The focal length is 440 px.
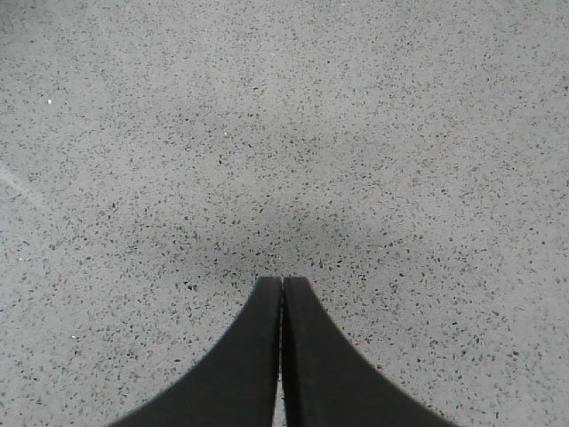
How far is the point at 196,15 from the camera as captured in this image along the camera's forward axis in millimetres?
378

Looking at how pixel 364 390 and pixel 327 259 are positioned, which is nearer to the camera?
pixel 364 390

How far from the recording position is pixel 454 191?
30.5cm

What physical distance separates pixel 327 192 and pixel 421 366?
125mm

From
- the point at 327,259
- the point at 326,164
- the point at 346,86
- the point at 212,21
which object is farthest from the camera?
the point at 212,21

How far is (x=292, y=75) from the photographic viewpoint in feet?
1.147

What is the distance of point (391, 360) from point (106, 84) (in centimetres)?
29.2

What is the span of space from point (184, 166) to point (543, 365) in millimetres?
262

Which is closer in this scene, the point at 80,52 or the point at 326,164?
the point at 326,164

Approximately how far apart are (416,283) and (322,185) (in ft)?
0.297

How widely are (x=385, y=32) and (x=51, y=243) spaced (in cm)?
30.2

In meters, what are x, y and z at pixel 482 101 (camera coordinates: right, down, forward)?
(0.152, -0.077, 0.335)

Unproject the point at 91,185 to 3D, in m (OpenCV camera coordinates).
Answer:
(-0.136, -0.013, 0.315)

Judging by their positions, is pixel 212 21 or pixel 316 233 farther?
pixel 212 21

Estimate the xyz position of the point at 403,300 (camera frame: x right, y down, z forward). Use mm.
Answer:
(76, 61, 275)

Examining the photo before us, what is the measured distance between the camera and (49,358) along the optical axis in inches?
10.52

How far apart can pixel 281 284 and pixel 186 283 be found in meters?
0.189

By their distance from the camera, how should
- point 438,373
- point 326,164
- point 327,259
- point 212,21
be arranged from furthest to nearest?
point 212,21, point 326,164, point 327,259, point 438,373

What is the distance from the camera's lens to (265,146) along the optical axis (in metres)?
0.324

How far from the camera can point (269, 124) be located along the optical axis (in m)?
0.332

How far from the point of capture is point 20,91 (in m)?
0.352

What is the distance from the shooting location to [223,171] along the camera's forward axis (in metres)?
0.316

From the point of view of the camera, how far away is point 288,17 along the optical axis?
37.4cm
